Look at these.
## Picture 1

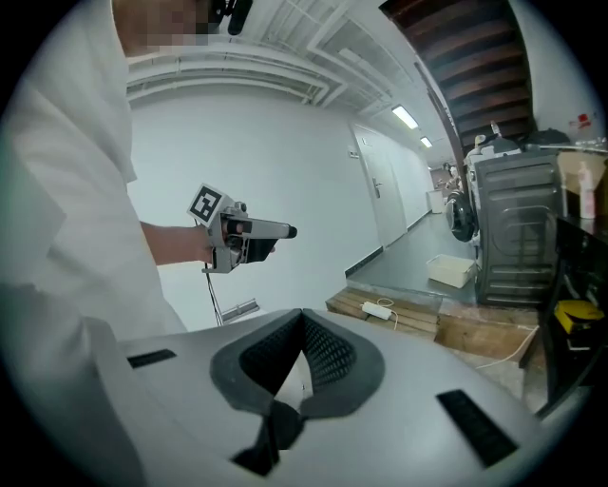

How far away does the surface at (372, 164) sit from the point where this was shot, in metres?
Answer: About 2.08 meters.
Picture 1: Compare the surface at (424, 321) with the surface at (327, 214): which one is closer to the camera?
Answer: Looks like the surface at (424, 321).
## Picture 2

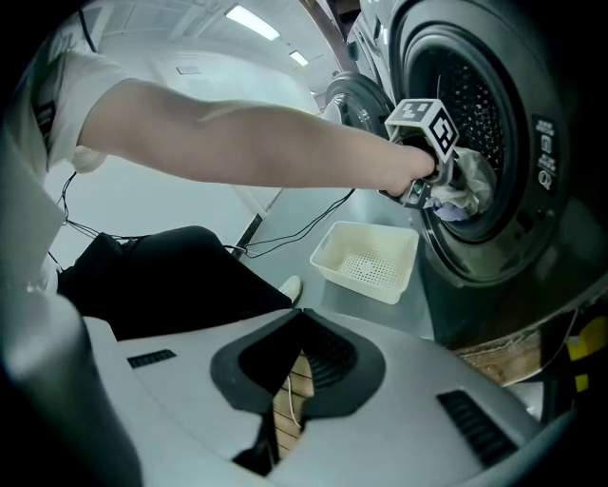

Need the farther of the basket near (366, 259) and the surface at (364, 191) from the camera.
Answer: the surface at (364, 191)
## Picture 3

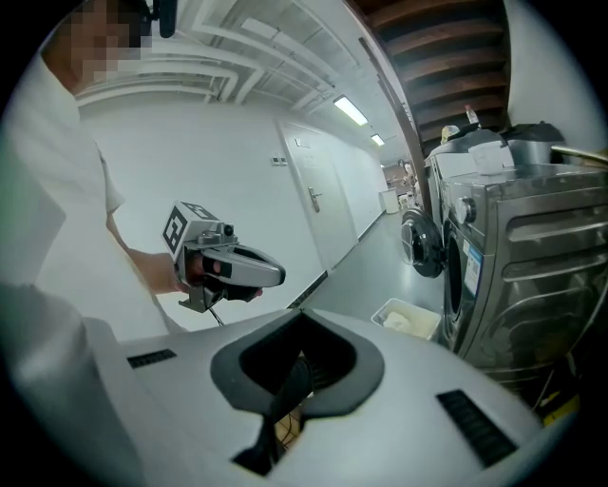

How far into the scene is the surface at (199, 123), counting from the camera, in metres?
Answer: 0.85 meters.
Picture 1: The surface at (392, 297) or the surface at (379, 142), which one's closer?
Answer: The surface at (392, 297), it seems.
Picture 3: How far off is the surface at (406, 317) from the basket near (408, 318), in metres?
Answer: I'd say 0.02 meters.
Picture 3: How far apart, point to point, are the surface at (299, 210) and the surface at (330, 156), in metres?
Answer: I get 1.42 meters.
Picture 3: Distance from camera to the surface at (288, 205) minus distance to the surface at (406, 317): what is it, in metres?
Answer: The surface at (288, 205) sits 0.70 meters further back.
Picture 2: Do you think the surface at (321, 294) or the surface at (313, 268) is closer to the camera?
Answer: The nearer one is the surface at (321, 294).
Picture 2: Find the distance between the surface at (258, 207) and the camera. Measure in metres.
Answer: Roughly 1.44 meters.
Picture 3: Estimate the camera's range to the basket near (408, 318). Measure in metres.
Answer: Its depth is about 0.77 meters.
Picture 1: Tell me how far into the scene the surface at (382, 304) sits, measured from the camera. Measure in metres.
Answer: 1.10 meters, roughly.
